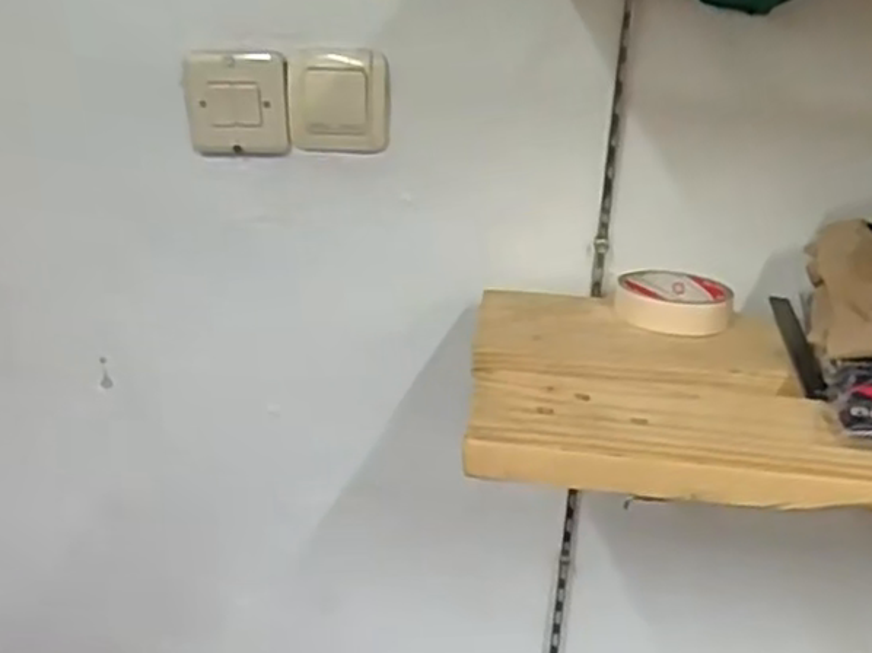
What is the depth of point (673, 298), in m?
0.701
